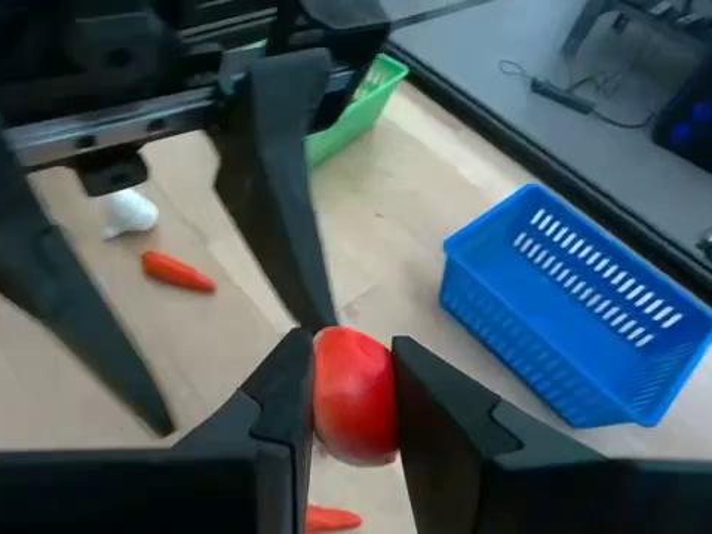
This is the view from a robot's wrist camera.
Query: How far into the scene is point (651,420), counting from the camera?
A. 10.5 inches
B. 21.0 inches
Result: A. 10.5 inches
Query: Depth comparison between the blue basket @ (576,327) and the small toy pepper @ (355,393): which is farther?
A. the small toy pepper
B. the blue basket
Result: B. the blue basket
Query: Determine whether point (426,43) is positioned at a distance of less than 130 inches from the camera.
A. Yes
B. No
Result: A. Yes
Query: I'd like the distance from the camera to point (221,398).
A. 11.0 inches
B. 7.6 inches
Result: A. 11.0 inches
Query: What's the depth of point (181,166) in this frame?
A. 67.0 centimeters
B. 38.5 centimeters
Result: B. 38.5 centimeters
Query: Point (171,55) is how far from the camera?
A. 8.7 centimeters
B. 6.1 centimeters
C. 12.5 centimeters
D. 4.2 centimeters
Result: C. 12.5 centimeters
